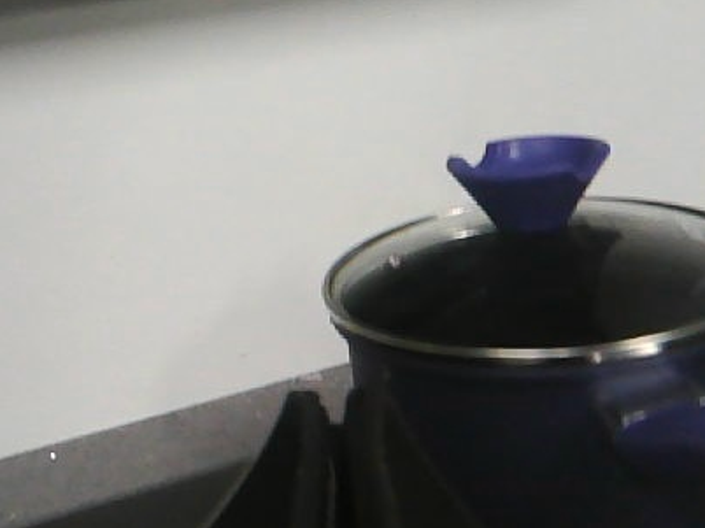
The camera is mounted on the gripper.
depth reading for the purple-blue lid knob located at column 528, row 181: 32.0 cm
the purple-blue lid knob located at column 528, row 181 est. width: 4.8 cm
